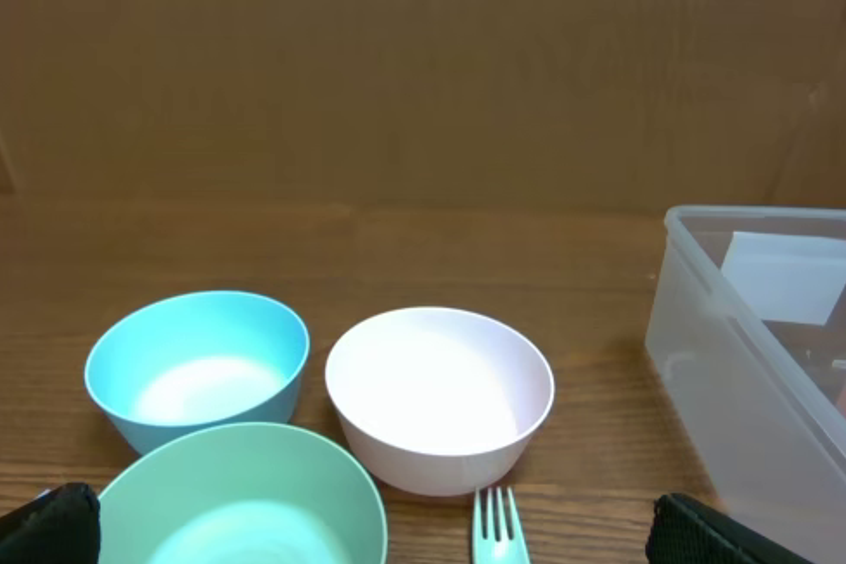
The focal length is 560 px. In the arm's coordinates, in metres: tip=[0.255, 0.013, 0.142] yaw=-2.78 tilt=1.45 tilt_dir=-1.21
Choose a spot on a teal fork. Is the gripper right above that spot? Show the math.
Teal fork: at (502, 559)
Going straight down, the gripper lands: below the picture
Error right in the picture ≈ 0.059 m
Error up in the picture ≈ 0.087 m
Picture right, in the arm's axes = (cos(yaw), sin(yaw)) = (cos(-2.78), sin(-2.78)) = (-0.935, -0.354)
Picture up, in the arm's axes = (-sin(yaw), cos(yaw)) = (0.354, -0.935)
Move = error right × picture right + error up × picture up = 0.059 × (-0.935, -0.354) + 0.087 × (0.354, -0.935) = (-0.024, -0.102) m
Target = tip + move = (0.255, 0.013) + (-0.024, -0.102) = (0.231, -0.089) m
Distance to move = √((-0.024)² + (-0.102)²) = 0.105 m
Lined up (within 0.02 m)? 0.105 ≥ 0.02, so no
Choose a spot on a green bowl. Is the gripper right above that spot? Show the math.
Green bowl: at (244, 528)
Going straight down, the gripper lands: below the picture
Error right in the picture ≈ -0.059 m
Error up in the picture ≈ 0.104 m
Picture right, in the arm's axes = (cos(yaw), sin(yaw)) = (cos(-2.78), sin(-2.78)) = (-0.935, -0.354)
Picture up, in the arm's axes = (-sin(yaw), cos(yaw)) = (0.354, -0.935)
Move = error right × picture right + error up × picture up = -0.059 × (-0.935, -0.354) + 0.104 × (0.354, -0.935) = (0.092, -0.076) m
Target = tip + move = (0.255, 0.013) + (0.092, -0.076) = (0.347, -0.063) m
Distance to move = √(0.092² + (-0.076)²) = 0.119 m
Lined up (within 0.02 m)? 0.119 ≥ 0.02, so no
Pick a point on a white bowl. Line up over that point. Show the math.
White bowl: at (440, 379)
Going straight down, the gripper lands: below the picture
Error right in the picture ≈ 0.040 m
Error up in the picture ≈ 0.205 m
Picture right, in the arm's axes = (cos(yaw), sin(yaw)) = (cos(-2.78), sin(-2.78)) = (-0.935, -0.354)
Picture up, in the arm's axes = (-sin(yaw), cos(yaw)) = (0.354, -0.935)
Move = error right × picture right + error up × picture up = 0.040 × (-0.935, -0.354) + 0.205 × (0.354, -0.935) = (0.035, -0.206) m
Target = tip + move = (0.255, 0.013) + (0.035, -0.206) = (0.290, -0.193) m
Distance to move = √(0.035² + (-0.206)²) = 0.209 m
Lined up before the move (within 0.02 m)? 0.209 ≥ 0.02, so no
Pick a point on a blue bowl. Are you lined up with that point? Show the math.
Blue bowl: at (194, 365)
Going straight down, the gripper lands: below the picture
Error right in the picture ≈ -0.115 m
Error up in the picture ≈ 0.221 m
Picture right, in the arm's axes = (cos(yaw), sin(yaw)) = (cos(-2.78), sin(-2.78)) = (-0.935, -0.354)
Picture up, in the arm's axes = (-sin(yaw), cos(yaw)) = (0.354, -0.935)
Move = error right × picture right + error up × picture up = -0.115 × (-0.935, -0.354) + 0.221 × (0.354, -0.935) = (0.186, -0.166) m
Target = tip + move = (0.255, 0.013) + (0.186, -0.166) = (0.441, -0.153) m
Distance to move = √(0.186² + (-0.166)²) = 0.249 m
Lined up (within 0.02 m)? 0.249 ≥ 0.02, so no
